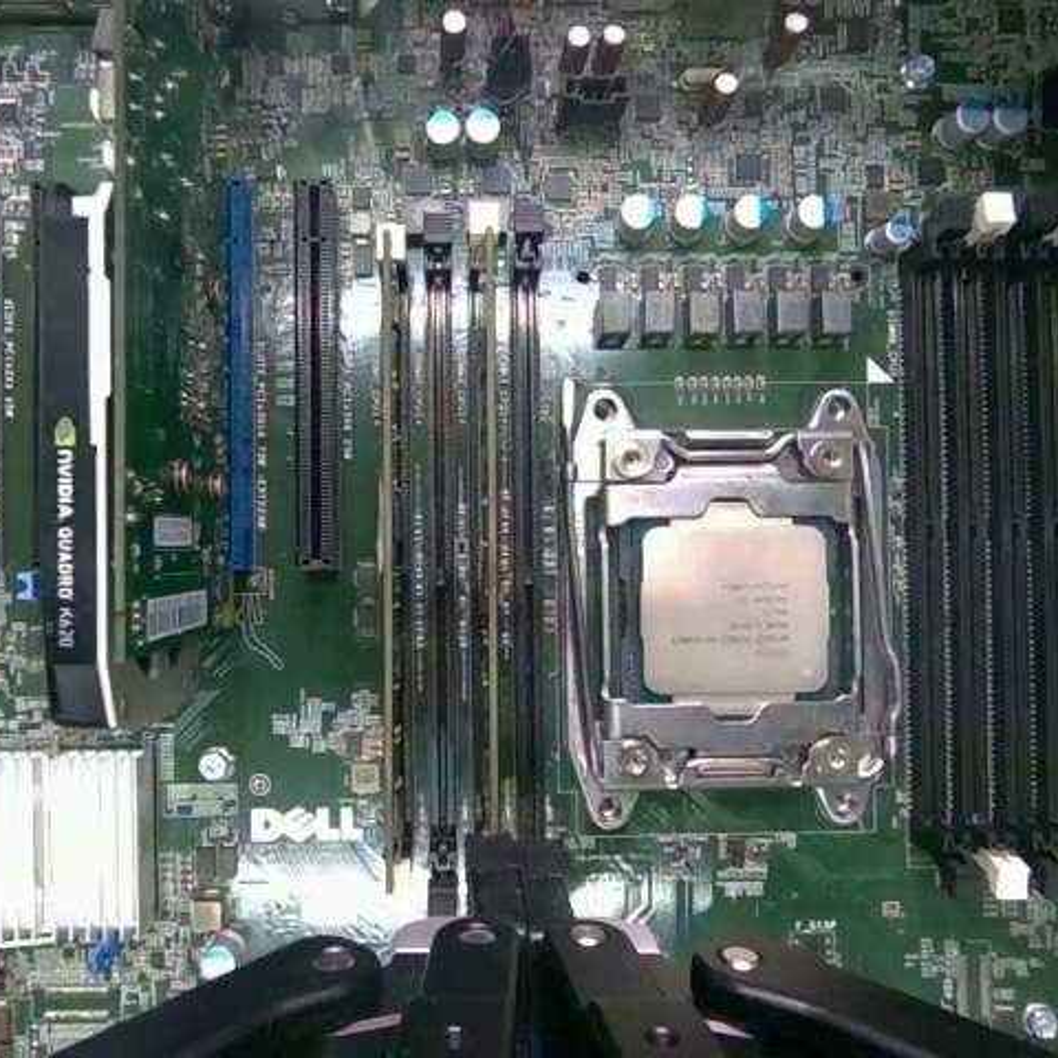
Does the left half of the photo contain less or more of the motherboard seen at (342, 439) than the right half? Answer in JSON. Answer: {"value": "more"}
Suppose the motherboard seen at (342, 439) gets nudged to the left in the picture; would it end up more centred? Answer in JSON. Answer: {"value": "no"}
